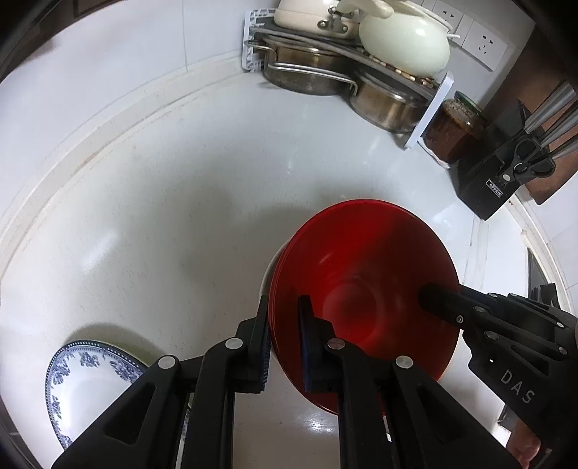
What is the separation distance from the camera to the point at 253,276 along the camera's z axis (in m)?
0.208

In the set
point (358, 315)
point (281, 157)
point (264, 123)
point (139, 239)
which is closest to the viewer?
point (358, 315)

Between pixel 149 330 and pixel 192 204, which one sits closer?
pixel 149 330

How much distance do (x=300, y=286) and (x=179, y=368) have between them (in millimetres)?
81

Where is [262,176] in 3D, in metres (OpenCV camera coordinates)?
(-0.028, -0.083, 0.259)

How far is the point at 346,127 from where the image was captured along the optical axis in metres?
0.329

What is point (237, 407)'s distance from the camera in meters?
0.155

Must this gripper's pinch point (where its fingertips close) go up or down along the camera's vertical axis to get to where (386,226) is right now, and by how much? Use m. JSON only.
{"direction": "up", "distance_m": 0.047}

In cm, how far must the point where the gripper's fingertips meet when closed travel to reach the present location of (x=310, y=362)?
6.0

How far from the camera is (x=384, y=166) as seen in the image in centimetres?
30.1

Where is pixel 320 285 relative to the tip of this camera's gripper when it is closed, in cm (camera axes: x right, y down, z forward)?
(2.3, -0.8, 1.6)

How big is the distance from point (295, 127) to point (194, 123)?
0.159 metres

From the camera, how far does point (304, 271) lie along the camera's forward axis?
12.9 cm

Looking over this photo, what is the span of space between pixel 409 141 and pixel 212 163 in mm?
308

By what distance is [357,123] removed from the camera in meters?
0.342

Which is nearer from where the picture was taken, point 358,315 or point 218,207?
point 358,315

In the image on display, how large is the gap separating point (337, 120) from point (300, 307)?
1.138ft

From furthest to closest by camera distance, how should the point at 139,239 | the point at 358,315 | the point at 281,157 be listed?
the point at 281,157, the point at 139,239, the point at 358,315

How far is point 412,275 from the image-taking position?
0.449 ft

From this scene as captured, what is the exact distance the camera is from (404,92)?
0.858 feet

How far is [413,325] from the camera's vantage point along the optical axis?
130mm

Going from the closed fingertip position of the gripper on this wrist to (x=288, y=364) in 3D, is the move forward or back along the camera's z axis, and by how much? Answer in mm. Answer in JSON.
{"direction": "back", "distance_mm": 36}

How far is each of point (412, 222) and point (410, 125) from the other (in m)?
0.339

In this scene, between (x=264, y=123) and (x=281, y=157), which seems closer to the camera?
(x=281, y=157)

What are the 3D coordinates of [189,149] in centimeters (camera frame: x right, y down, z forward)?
(-13.2, -13.1, 26.6)

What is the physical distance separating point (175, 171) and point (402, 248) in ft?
0.863

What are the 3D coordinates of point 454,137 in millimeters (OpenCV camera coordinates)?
(310, -196, 286)
